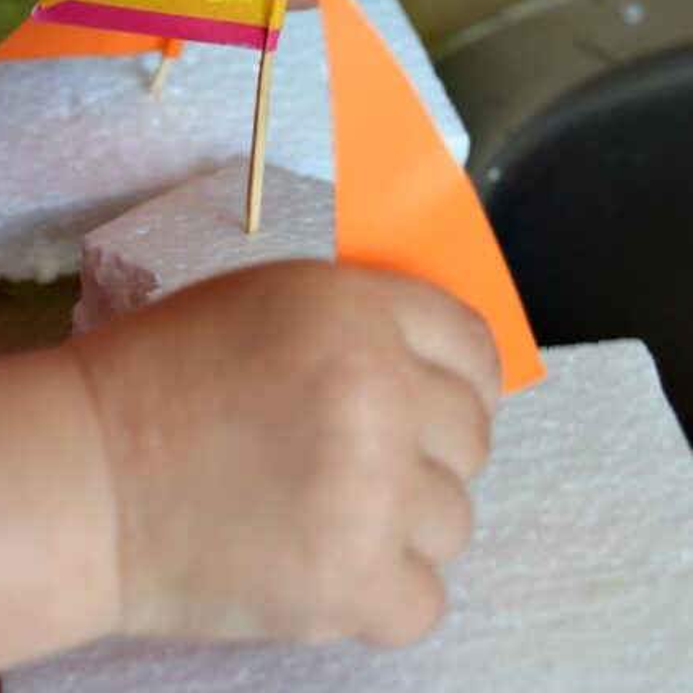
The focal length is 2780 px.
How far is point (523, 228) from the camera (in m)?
0.665
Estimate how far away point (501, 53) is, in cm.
69.2
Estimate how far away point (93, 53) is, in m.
0.579
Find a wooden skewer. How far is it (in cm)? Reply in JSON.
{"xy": [260, 143], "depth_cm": 50.3}
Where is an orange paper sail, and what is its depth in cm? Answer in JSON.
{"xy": [411, 185], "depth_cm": 46.2}
